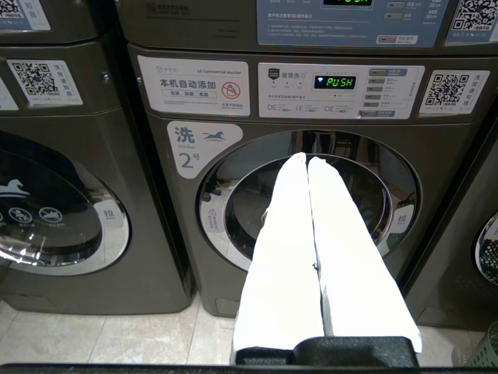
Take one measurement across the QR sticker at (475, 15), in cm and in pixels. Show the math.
Real span ≈ 6.4 cm
Opposite edges: (456, 15), (497, 15)
Apparent span = 497 − 456 = 41 px
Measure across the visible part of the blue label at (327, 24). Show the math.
Real span ≈ 27.8 cm
Opposite edges: (257, 24), (440, 24)
Apparent span = 440 − 257 = 183 px
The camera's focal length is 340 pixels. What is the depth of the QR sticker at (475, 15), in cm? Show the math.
Depth = focal length × real span ÷ apparent span = 340 × 6.4 ÷ 41 = 53.1 cm
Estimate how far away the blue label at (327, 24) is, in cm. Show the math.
Depth = focal length × real span ÷ apparent span = 340 × 27.8 ÷ 183 = 51.7 cm
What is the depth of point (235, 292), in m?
1.095
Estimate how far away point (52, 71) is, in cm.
58.9
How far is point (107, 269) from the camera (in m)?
1.021
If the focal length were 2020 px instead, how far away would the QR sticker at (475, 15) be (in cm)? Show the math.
Depth = focal length × real span ÷ apparent span = 2020 × 6.4 ÷ 41 = 315.3 cm
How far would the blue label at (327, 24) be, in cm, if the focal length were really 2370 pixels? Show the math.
Depth = focal length × real span ÷ apparent span = 2370 × 27.8 ÷ 183 = 360.0 cm
